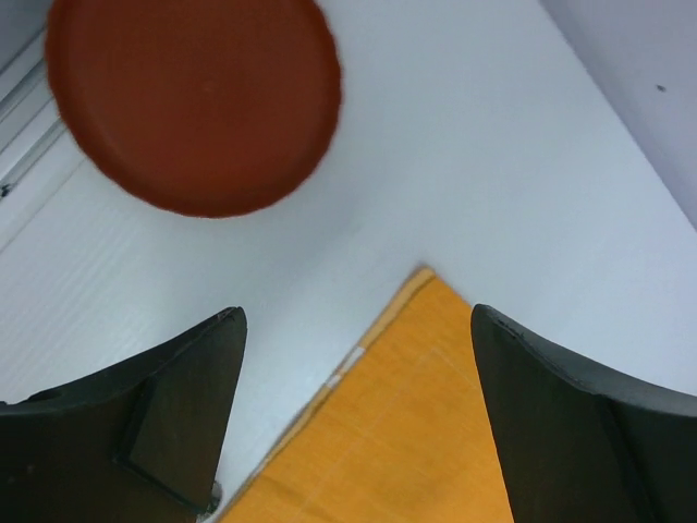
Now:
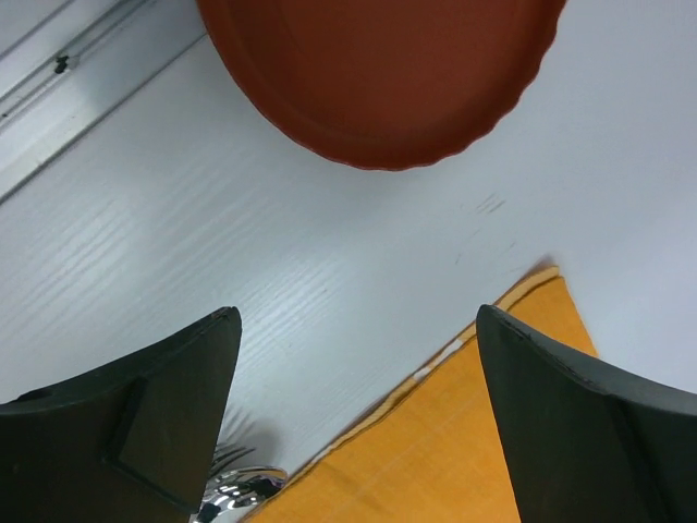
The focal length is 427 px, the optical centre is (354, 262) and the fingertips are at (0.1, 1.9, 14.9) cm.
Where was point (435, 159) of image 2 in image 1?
[295, 187]
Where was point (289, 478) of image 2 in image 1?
[234, 494]
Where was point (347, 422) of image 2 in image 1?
[276, 435]
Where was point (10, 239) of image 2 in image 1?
out of view
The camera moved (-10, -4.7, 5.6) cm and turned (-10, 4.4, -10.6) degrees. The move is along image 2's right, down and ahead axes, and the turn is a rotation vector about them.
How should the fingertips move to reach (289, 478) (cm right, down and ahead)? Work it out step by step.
Match in image 1: (234, 494)
Lens distortion: small
Without the rotation = (234, 494) rotated by (10, -4.4, 10.6) degrees = (175, 383)
Disparity in x = 175 − 289 = -114 px
Pixels from centre = 175 − 354 = -179 px
Depth = (focal length × move right − pixels from centre × move ahead) / disparity = (427 × (-10) − (-179) × 5.6) / (-114) = (-4270 − (-1002.4)) / (-114) = -3267.6 / (-114) = 28.7 cm
Right of the camera ≈ -4.4 cm
Down from the camera ≈ 14.7 cm
Offset = (right, down, depth) − fingertips = (-4.4, 14.7, 28.7) − (0.1, 1.9, 14.9) = (-4.5, 12.8, 13.8) cm
Between the fingers? no
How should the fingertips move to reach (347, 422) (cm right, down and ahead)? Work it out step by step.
Match in image 1: (276, 435)
Lens distortion: small
Without the rotation = (276, 435) rotated by (10, -4.4, 10.6) degrees = (223, 337)
Disparity in x = 223 − 347 = -124 px
Pixels from centre = 223 − 354 = -131 px
Depth = (focal length × move right − pixels from centre × move ahead) / disparity = (427 × (-10) − (-131) × 5.6) / (-124) = (-4270 − (-733.6)) / (-124) = -3536.4 / (-124) = 28.5 cm
Right of the camera = (x − centre x) × depth / focal length = (347 − 354) × 28.5 / 427 = -0.5 cm
Down from the camera = (y − centre y) × depth / focal length = (422 − 262) × 28.5 / 427 = 10.7 cm
Offset = (right, down, depth) − fingertips = (-0.5, 10.7, 28.5) − (0.1, 1.9, 14.9) = (-0.6, 8.8, 13.6) cm
Between the fingers? no
